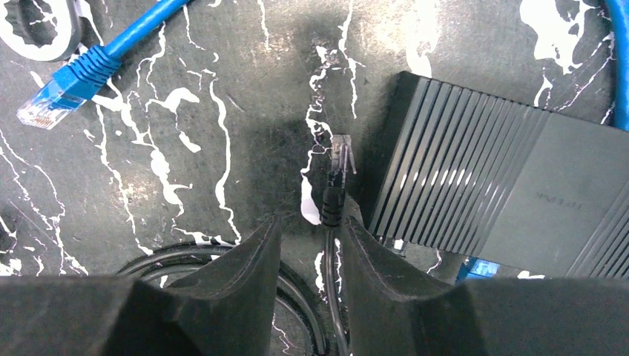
Find the distance between the spot at pixel (352, 202) and the camera. Give it in millimetres. No need to be exact.
The spot at pixel (352, 202) appears at a camera distance of 159 mm.
closer to camera: the spot at pixel (286, 199) or the spot at pixel (243, 27)?
Of the two, the spot at pixel (286, 199) and the spot at pixel (243, 27), the one nearest the camera is the spot at pixel (243, 27).
is the spot at pixel (26, 24) closer than 200 mm to the camera
Write 1 for yes and 0 for no.
1
depth of the spot at pixel (312, 83)
Give it in millimetres. No need to be exact.
The distance from the camera to the spot at pixel (312, 83) is 140 mm.
Report the depth value at the spot at pixel (90, 41). Give it in millimetres. No need to be exact.
The spot at pixel (90, 41) lies at roughly 135 mm from the camera.
How far is the spot at pixel (26, 144) from where the picture was taken in millimetres? No need to be exact.
The spot at pixel (26, 144) sits 153 mm from the camera.
